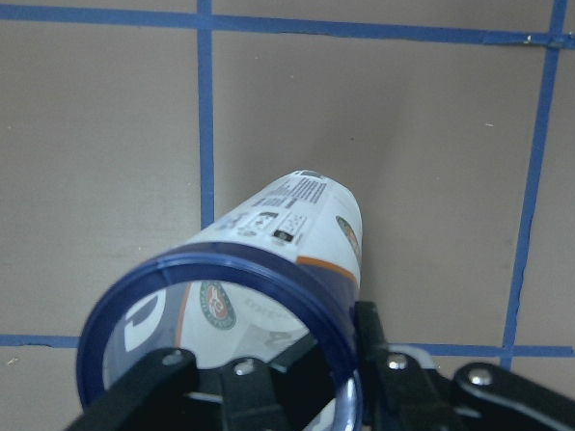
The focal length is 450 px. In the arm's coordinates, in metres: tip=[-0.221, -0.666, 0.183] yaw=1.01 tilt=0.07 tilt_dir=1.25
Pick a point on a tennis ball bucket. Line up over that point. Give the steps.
Tennis ball bucket: pixel (266, 278)
Going straight down, the gripper lands at: (349, 328)
Error right in the picture ≈ -0.026 m
Error up in the picture ≈ 0.028 m
Picture right, in the arm's axes = (cos(yaw), sin(yaw)) = (cos(1.01), sin(1.01)) = (0.532, 0.847)
Picture up, in the arm's axes = (-sin(yaw), cos(yaw)) = (-0.847, 0.532)
Move = error right × picture right + error up × picture up = -0.026 × (0.532, 0.847) + 0.028 × (-0.847, 0.532) = (-0.038, -0.007) m
Goal = tip + move = (-0.221, -0.666) + (-0.038, -0.007) = (-0.259, -0.673) m
Distance to move = √((-0.038)² + (-0.007)²) = 0.039 m
Lined up already (within 0.02 m)? 0.039 ≥ 0.02, so no
